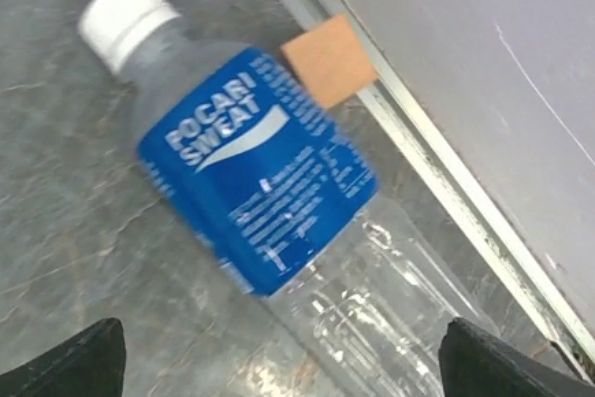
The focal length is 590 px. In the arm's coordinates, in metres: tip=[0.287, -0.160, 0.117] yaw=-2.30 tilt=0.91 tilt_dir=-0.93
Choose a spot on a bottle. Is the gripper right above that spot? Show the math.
Bottle: at (256, 169)
Going straight down, the gripper lands at: (224, 300)
Error right in the picture ≈ 0.003 m
Error up in the picture ≈ 0.048 m
Picture right, in the arm's axes = (cos(yaw), sin(yaw)) = (cos(-2.30), sin(-2.30)) = (-0.666, -0.746)
Picture up, in the arm's axes = (-sin(yaw), cos(yaw)) = (0.746, -0.666)
Move = error right × picture right + error up × picture up = 0.003 × (-0.666, -0.746) + 0.048 × (0.746, -0.666) = (0.034, -0.034) m
Goal = tip + move = (0.287, -0.160) + (0.034, -0.034) = (0.321, -0.194) m
Length of the move = √(0.034² + (-0.034)²) = 0.048 m
Lined up (within 0.02 m)? 0.048 ≥ 0.02, so no
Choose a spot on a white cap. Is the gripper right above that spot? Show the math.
White cap: at (127, 11)
Going straight down, the gripper lands at: (224, 300)
Error right in the picture ≈ -0.038 m
Error up in the picture ≈ 0.103 m
Picture right, in the arm's axes = (cos(yaw), sin(yaw)) = (cos(-2.30), sin(-2.30)) = (-0.666, -0.746)
Picture up, in the arm's axes = (-sin(yaw), cos(yaw)) = (0.746, -0.666)
Move = error right × picture right + error up × picture up = -0.038 × (-0.666, -0.746) + 0.103 × (0.746, -0.666) = (0.102, -0.040) m
Goal = tip + move = (0.287, -0.160) + (0.102, -0.040) = (0.389, -0.200) m
Length of the move = √(0.102² + (-0.040)²) = 0.110 m
Lined up (within 0.02 m)? 0.110 ≥ 0.02, so no
